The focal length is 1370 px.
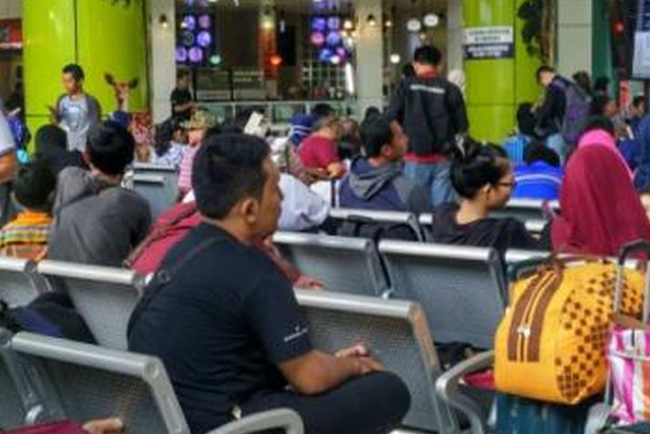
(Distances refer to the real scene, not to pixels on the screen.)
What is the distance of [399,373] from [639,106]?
15.0m

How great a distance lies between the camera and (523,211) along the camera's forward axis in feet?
25.6

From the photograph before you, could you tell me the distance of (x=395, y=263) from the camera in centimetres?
502

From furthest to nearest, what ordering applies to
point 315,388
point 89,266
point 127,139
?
point 127,139, point 89,266, point 315,388

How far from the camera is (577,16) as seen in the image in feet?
75.5

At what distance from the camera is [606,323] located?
12.3 feet

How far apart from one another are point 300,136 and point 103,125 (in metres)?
6.96

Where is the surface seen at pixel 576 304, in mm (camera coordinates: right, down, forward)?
(681, 236, 3701)

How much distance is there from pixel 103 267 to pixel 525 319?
2.03 meters

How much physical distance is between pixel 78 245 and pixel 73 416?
2067 mm

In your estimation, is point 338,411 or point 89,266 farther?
point 89,266

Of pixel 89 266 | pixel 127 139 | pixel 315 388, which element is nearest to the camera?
pixel 315 388

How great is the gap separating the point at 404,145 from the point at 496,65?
12.0 meters

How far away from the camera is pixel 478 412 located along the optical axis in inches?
160

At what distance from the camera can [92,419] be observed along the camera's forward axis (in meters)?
3.78

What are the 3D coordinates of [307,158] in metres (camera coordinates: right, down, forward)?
(-0.14, -0.47, 10.99)

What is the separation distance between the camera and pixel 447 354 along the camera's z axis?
460 cm

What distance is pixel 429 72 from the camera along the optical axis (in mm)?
10406

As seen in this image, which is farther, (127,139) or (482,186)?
(127,139)

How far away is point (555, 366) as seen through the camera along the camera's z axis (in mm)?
3659

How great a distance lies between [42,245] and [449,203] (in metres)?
1.87

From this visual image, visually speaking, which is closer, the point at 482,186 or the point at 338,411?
the point at 338,411

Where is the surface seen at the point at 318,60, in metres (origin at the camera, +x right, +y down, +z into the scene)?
(-0.17, -4.10, 35.93)
